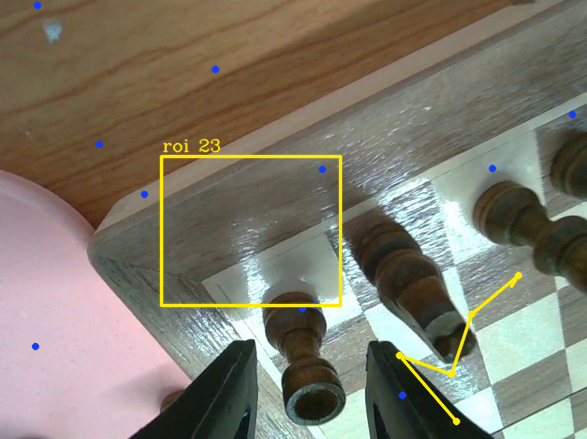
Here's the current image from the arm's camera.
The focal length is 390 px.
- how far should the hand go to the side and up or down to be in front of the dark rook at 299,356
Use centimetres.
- left: 0.3 centimeters, up: 0.5 centimeters
